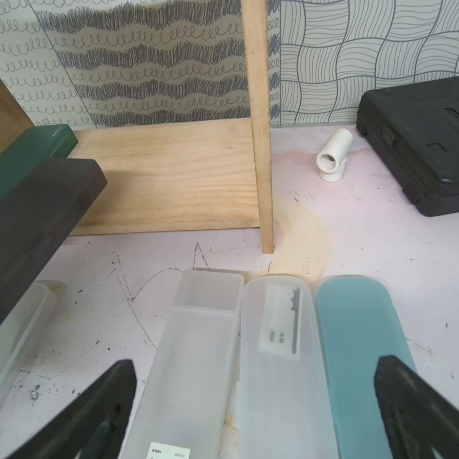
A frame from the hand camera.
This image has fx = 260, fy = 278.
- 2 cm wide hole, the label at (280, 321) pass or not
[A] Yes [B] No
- B
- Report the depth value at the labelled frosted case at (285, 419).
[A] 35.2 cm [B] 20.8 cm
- B
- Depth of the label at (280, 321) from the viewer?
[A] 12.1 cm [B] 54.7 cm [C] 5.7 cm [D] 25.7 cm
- D
